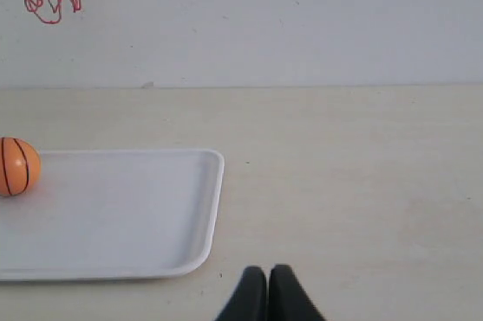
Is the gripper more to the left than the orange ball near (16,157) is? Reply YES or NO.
NO

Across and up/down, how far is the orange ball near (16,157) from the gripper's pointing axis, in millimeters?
It's 248 mm left and 54 mm down in the gripper's frame.

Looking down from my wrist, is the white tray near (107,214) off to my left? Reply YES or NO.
YES

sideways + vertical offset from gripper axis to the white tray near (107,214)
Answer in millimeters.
The alignment correction needed for the white tray near (107,214) in gripper coordinates is 156 mm left and 104 mm down.

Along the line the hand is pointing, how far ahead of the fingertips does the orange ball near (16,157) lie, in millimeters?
Roughly 312 mm ahead of the tips.

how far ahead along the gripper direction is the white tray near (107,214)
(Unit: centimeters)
28.5 cm or so.

